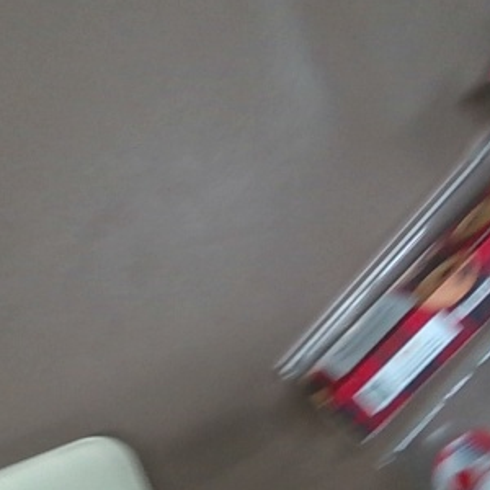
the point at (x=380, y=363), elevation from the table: 11.2 centimetres
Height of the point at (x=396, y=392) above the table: 11.0 centimetres
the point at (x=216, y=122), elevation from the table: 0.0 centimetres
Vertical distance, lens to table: 52.1 centimetres
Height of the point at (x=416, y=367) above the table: 11.1 centimetres
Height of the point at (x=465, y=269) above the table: 11.3 centimetres
